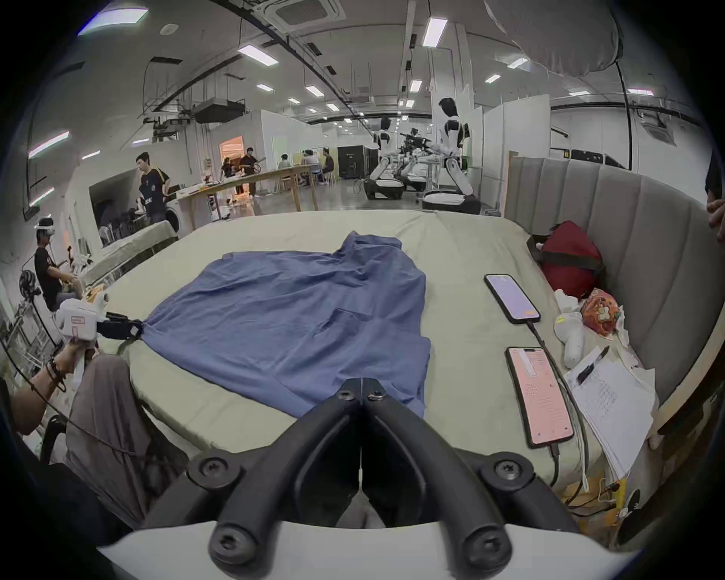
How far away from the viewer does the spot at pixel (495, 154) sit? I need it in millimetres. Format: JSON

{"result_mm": 2466}

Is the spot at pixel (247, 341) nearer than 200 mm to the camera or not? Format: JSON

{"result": false}

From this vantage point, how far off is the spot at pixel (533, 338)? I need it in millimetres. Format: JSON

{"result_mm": 294}

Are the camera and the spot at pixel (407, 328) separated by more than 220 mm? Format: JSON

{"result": true}

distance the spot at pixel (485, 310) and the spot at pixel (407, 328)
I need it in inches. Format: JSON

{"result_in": 6.5}

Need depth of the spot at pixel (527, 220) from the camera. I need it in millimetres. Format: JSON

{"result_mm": 702}

